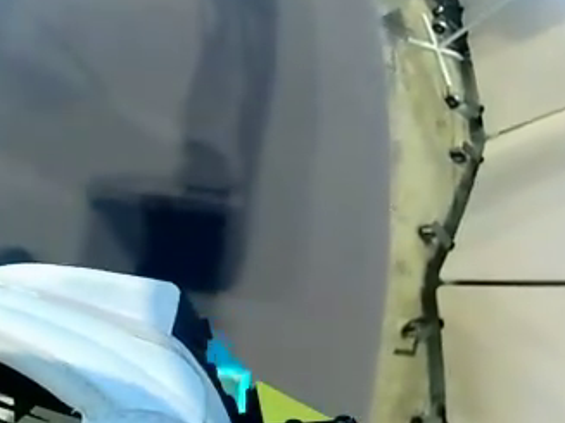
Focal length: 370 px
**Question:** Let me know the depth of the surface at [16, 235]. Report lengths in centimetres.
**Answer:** 34.0 centimetres

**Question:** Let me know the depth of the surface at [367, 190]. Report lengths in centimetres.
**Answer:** 51.1 centimetres

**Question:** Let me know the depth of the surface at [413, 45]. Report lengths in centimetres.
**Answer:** 170.7 centimetres

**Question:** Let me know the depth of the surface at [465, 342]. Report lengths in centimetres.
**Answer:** 120.8 centimetres

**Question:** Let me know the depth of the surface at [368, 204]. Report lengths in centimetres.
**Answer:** 50.8 centimetres

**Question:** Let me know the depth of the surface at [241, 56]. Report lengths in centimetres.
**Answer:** 47.7 centimetres

